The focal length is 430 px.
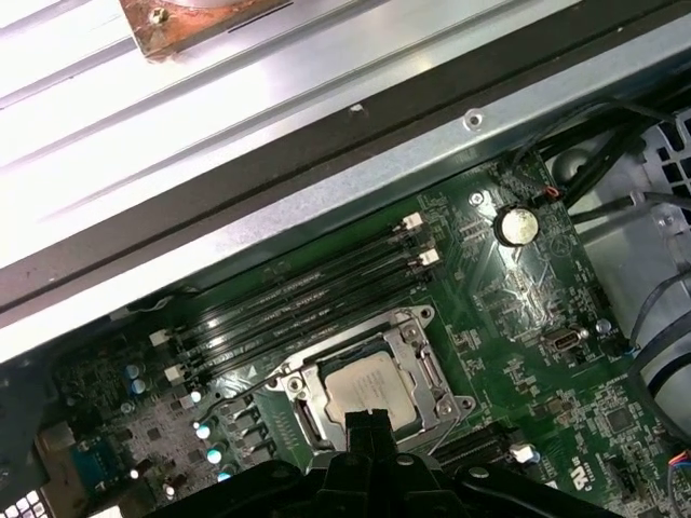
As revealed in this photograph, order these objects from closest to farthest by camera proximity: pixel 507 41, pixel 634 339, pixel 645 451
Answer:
pixel 507 41 → pixel 634 339 → pixel 645 451

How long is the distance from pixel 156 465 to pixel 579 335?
0.245 m

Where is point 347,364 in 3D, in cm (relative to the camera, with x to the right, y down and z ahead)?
(0.2, 5.5, 23.5)

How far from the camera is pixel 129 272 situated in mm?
92

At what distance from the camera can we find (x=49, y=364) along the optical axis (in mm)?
241

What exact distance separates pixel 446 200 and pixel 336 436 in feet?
0.471

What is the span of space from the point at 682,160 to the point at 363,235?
0.578ft

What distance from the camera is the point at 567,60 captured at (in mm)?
89

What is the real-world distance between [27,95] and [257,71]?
0.145 meters

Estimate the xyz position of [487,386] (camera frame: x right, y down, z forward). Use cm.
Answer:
(8.1, 6.9, 23.9)

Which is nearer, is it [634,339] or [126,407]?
[634,339]

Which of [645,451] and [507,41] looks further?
[645,451]

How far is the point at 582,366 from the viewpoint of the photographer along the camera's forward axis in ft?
0.782

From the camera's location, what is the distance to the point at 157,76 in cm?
26.4

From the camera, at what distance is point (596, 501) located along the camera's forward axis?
238 mm

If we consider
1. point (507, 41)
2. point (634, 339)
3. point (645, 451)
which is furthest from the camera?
point (645, 451)

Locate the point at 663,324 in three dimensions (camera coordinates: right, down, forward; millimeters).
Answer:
(189, 36, 250)

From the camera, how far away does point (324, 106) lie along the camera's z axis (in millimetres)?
265

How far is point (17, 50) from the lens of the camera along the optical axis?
0.265m

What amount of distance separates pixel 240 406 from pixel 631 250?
0.244 m

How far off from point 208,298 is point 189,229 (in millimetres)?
157

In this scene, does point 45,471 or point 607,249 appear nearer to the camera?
point 45,471

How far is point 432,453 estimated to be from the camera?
23.4cm
